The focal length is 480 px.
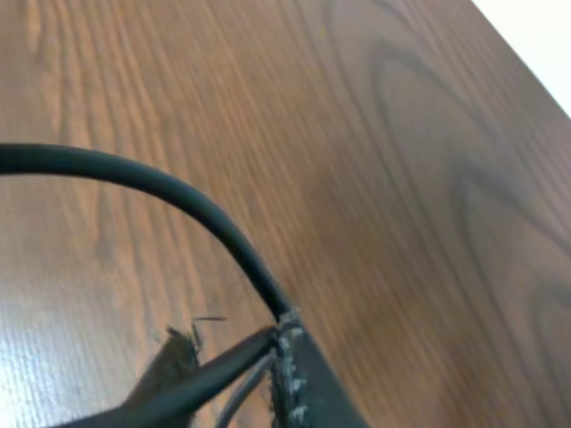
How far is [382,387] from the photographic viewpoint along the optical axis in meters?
0.281

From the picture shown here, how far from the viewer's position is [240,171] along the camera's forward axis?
32.2 cm

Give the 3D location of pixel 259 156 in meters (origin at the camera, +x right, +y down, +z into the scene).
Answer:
(-0.019, -0.039, 0.329)

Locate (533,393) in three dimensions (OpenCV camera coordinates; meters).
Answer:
(0.139, 0.101, 0.292)

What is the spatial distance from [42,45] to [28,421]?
10.33 inches

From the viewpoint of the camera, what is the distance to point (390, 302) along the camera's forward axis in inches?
11.85

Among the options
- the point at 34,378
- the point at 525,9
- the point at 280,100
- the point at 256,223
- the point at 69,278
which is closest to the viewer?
the point at 34,378

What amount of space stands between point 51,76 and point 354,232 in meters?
0.241

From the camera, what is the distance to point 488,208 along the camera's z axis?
33.7 centimetres

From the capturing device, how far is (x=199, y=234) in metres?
0.300

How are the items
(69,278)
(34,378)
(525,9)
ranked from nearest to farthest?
(34,378) → (69,278) → (525,9)

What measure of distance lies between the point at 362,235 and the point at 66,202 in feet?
0.626

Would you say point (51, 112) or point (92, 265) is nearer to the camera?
point (92, 265)

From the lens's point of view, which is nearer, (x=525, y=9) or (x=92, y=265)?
(x=92, y=265)

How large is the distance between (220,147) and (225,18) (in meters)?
0.119

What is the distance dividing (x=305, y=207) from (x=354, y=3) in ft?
0.625

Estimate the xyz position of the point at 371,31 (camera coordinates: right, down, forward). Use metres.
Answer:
(0.066, -0.144, 0.388)

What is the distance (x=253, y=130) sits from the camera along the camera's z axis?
0.337m

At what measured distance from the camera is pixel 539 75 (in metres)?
0.391

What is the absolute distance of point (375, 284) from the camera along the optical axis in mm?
305

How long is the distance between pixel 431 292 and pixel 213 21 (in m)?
0.254

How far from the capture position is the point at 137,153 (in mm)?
316

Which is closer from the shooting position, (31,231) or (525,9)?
(31,231)
